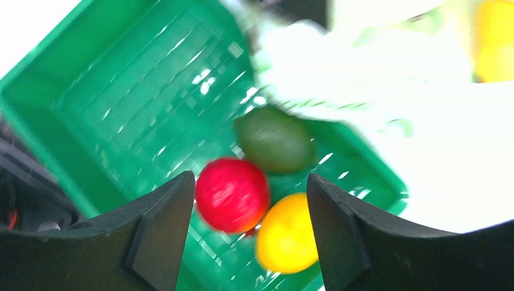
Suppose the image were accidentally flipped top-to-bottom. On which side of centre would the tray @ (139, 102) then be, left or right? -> left
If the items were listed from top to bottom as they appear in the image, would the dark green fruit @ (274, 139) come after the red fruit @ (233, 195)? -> no
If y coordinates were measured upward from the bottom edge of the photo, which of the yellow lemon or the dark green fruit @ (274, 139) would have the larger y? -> the dark green fruit
